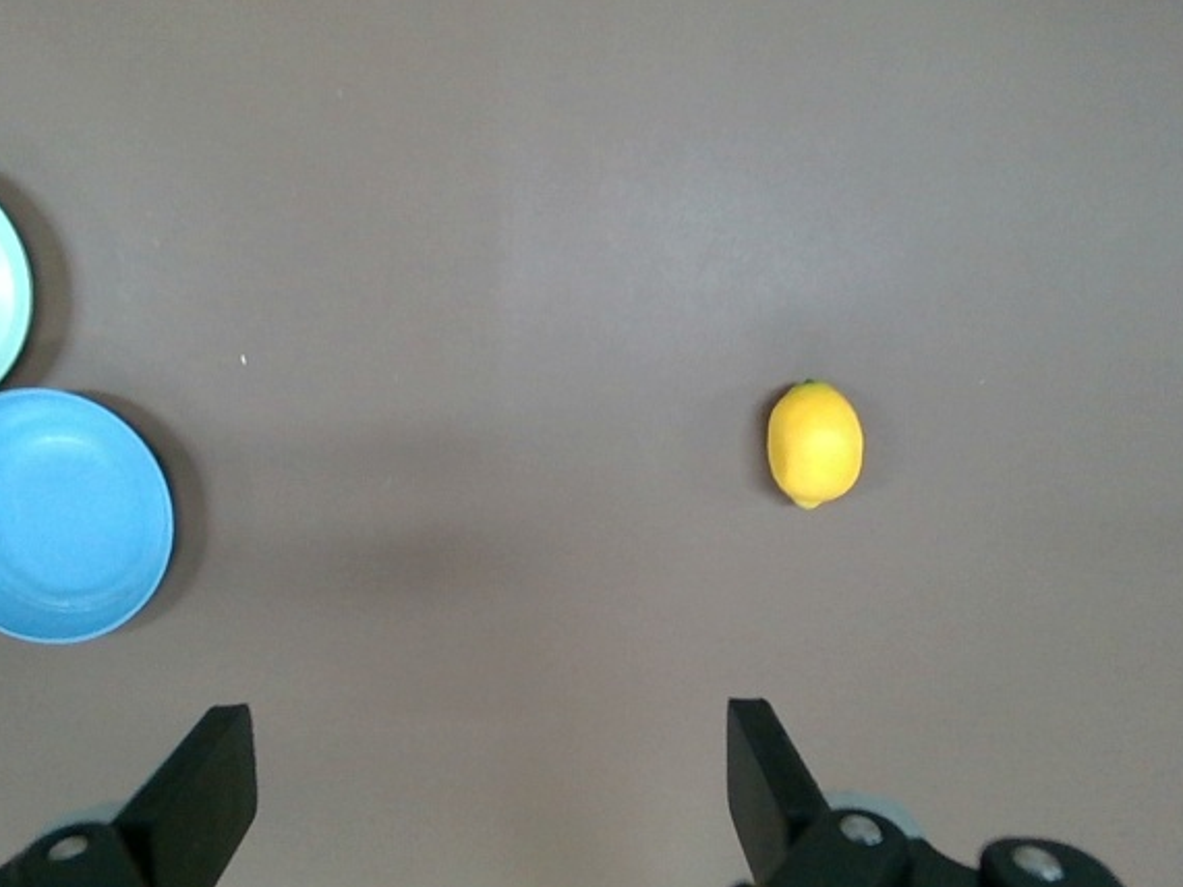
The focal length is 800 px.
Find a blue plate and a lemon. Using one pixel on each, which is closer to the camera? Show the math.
Blue plate: at (44, 498), depth ~ 61.6 cm
Lemon: at (817, 440), depth ~ 55.4 cm
Comparison: 55.4 < 61.6
Closer to the camera: lemon
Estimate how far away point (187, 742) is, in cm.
13.2
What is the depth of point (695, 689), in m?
0.636
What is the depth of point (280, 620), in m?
0.635
